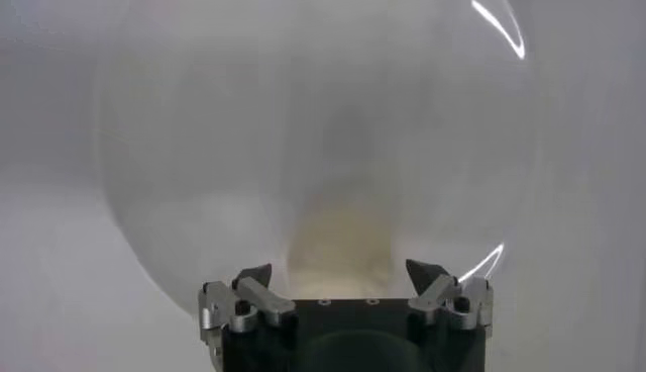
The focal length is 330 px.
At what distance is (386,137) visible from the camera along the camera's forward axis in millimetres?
255

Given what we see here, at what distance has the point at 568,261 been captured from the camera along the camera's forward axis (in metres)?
0.299

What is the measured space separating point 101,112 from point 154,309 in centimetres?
14.1

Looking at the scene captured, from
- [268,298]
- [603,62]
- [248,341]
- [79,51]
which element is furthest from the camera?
[603,62]

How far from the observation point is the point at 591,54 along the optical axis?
11.06 inches

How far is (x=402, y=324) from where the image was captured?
0.148 metres

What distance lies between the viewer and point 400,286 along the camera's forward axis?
26.8cm

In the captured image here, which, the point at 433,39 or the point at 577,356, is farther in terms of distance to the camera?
the point at 577,356

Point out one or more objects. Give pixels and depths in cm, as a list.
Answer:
- pale bun [338,248]: 25.6 cm

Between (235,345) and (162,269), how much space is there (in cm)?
11.9

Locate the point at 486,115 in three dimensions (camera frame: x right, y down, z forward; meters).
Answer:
(0.125, -0.059, 0.258)

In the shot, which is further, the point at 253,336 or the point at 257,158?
the point at 257,158

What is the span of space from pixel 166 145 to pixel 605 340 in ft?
1.391

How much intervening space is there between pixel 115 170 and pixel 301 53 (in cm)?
15.0

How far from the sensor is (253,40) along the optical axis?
0.228 m

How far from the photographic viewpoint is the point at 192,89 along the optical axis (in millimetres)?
224

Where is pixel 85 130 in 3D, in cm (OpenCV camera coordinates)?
(-16.1, -4.1, 22.0)

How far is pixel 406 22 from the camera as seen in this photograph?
0.244 m
